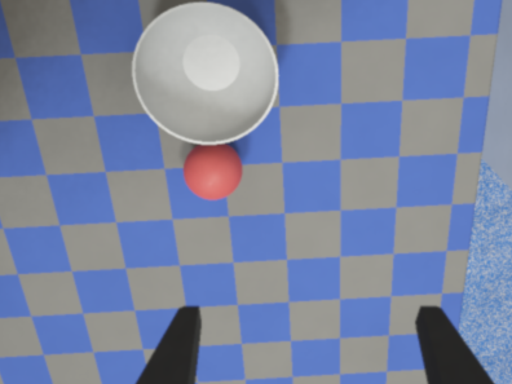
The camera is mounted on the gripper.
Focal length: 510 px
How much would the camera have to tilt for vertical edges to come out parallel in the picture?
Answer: 62°
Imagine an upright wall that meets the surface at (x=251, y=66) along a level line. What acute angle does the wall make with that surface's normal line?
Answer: 43°
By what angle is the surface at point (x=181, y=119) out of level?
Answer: 60°
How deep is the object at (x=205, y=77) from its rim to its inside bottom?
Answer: 0.034 m
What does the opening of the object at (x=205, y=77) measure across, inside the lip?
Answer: 0.083 m
